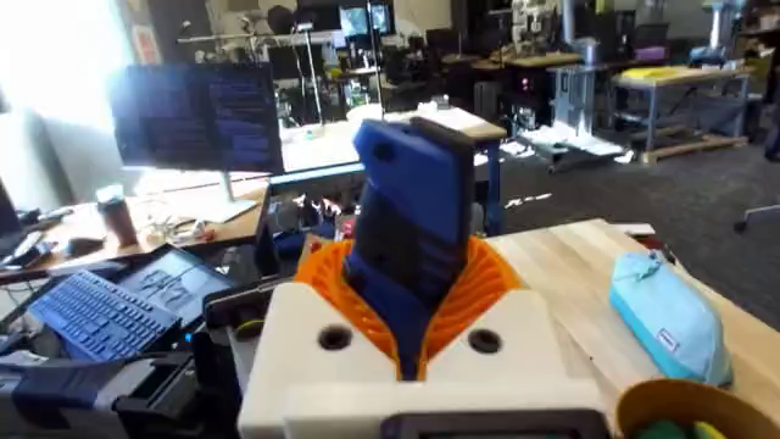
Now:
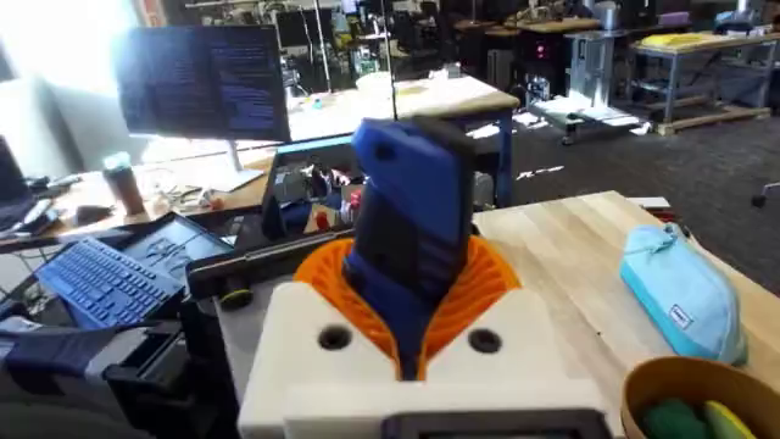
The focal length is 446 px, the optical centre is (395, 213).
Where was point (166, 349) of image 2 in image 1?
[174, 379]
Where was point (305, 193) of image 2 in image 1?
[297, 222]
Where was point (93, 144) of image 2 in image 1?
[85, 177]
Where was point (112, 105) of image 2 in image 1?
[106, 139]
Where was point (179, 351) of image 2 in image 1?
[187, 381]
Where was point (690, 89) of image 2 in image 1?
[669, 119]
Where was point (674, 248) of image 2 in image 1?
[659, 273]
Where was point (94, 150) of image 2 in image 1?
[86, 183]
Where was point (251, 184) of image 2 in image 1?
[245, 215]
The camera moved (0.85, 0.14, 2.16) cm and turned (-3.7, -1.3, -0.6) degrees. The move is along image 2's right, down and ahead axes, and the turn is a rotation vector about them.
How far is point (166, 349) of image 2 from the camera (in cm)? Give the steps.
Match in image 1: (174, 379)
Lens distortion: small
With the camera's turn undone = (174, 379) rotated by (3.7, 1.3, 0.6) degrees = (189, 343)
Shift in x = 189 - 166 = 23 px
Pixels from centre = 189 - 395 = -206 px
Depth = (focal length * move right - pixels from centre * move ahead) / shift = (446 * 0.85 - (-206) * 2.16) / 23 = (379.1 - (-444.96)) / 23 = 824.06 / 23 = 35.8 cm
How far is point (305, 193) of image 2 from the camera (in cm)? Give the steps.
Match in image 1: (297, 222)
Lens distortion: small
With the camera's turn undone = (297, 222) rotated by (3.7, 1.3, 0.6) degrees = (308, 192)
Shift in x = 308 - 305 = 3 px, too small to triangulate
Estimated depth: about 231.2 cm
